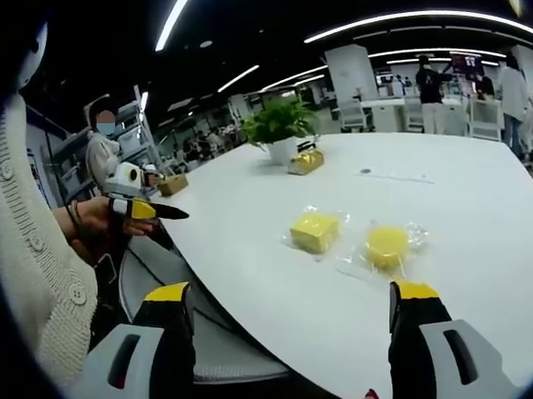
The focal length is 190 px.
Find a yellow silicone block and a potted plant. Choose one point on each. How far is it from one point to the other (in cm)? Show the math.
Yellow silicone block: pixel (314, 232), depth ≈ 38.9 cm
Potted plant: pixel (273, 128), depth ≈ 82.5 cm
Difference across the image ≈ 40.7 cm
Depth difference = 82.5 − 38.9 = 43.6 cm
Total distance = √(difference across the image² + depth difference²) = √(40.7² + 43.6²) = 59.6 cm
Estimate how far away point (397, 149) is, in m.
0.774
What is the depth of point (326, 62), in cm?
461.2
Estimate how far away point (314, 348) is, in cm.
21.5
